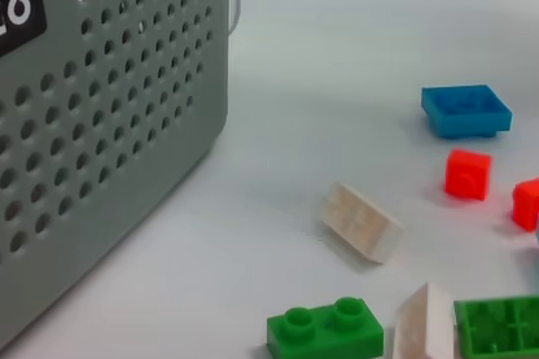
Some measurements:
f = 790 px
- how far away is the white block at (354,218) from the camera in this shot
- It's 28.5 cm away.
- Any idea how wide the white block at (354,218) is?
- Approximately 1.6 cm.
